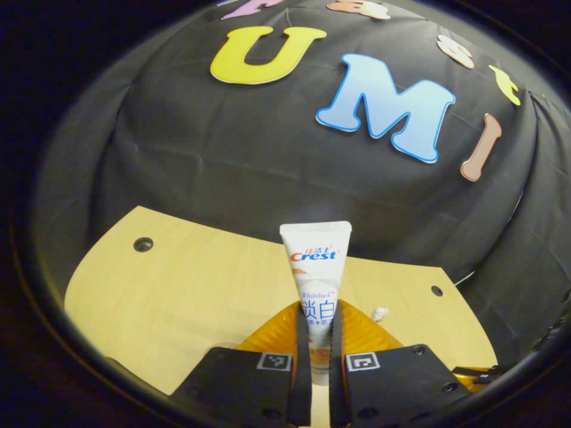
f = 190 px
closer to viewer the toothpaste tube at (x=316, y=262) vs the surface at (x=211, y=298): The toothpaste tube at (x=316, y=262).
